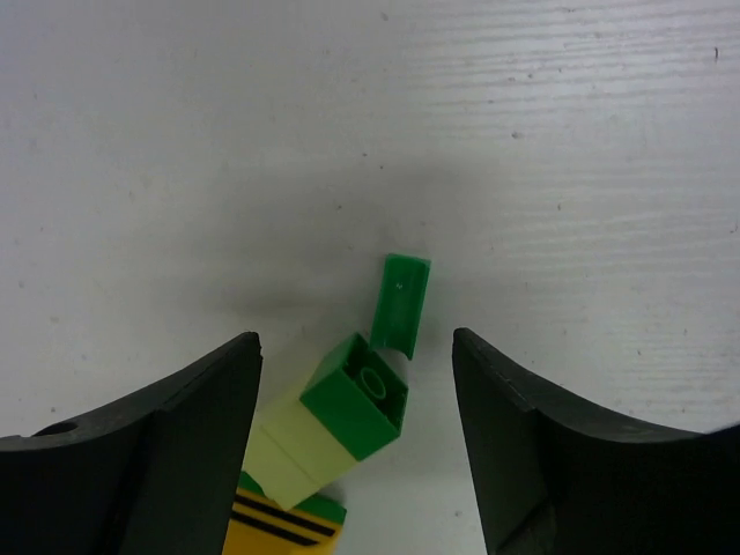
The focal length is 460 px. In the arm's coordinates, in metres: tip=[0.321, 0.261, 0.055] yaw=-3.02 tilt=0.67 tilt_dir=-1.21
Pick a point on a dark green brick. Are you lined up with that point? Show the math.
Dark green brick: at (359, 396)
Going straight down, the gripper lands at: (363, 327)
Error right in the image ~ 0.002 m
Error up in the image ~ -0.019 m
Image right, in the arm's axes = (cos(yaw), sin(yaw)) = (cos(-3.02), sin(-3.02)) = (-0.993, -0.121)
Image up, in the arm's axes = (-sin(yaw), cos(yaw)) = (0.121, -0.993)
Move = error right * image right + error up * image up = 0.002 * (-0.993, -0.121) + (-0.019) * (0.121, -0.993) = (-0.004, 0.019) m
Goal = tip + move = (0.321, 0.261) + (-0.004, 0.019) = (0.317, 0.280) m
Distance to move = sqrt((-0.004)**2 + 0.019**2) = 0.019 m
Lined up (within 0.02 m)? 0.019 < 0.02, so yes
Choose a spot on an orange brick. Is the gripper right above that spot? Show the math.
Orange brick: at (278, 530)
Going straight down, the gripper lands at: (363, 327)
Error right in the image ~ -0.034 m
Error up in the image ~ -0.083 m
Image right, in the arm's axes = (cos(yaw), sin(yaw)) = (cos(-3.02), sin(-3.02)) = (-0.993, -0.121)
Image up, in the arm's axes = (-sin(yaw), cos(yaw)) = (0.121, -0.993)
Move = error right * image right + error up * image up = -0.034 * (-0.993, -0.121) + (-0.083) * (0.121, -0.993) = (0.024, 0.087) m
Goal = tip + move = (0.321, 0.261) + (0.024, 0.087) = (0.345, 0.348) m
Distance to move = sqrt(0.024**2 + 0.087**2) = 0.090 m
Lined up (within 0.02 m)? 0.090 >= 0.02, so no
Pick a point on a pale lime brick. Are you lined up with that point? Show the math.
Pale lime brick: at (295, 445)
Going straight down, the gripper lands at: (363, 327)
Error right in the image ~ -0.022 m
Error up in the image ~ -0.041 m
Image right, in the arm's axes = (cos(yaw), sin(yaw)) = (cos(-3.02), sin(-3.02)) = (-0.993, -0.121)
Image up, in the arm's axes = (-sin(yaw), cos(yaw)) = (0.121, -0.993)
Move = error right * image right + error up * image up = -0.022 * (-0.993, -0.121) + (-0.041) * (0.121, -0.993) = (0.017, 0.043) m
Goal = tip + move = (0.321, 0.261) + (0.017, 0.043) = (0.338, 0.304) m
Distance to move = sqrt(0.017**2 + 0.043**2) = 0.046 m
Lined up (within 0.02 m)? 0.046 >= 0.02, so no
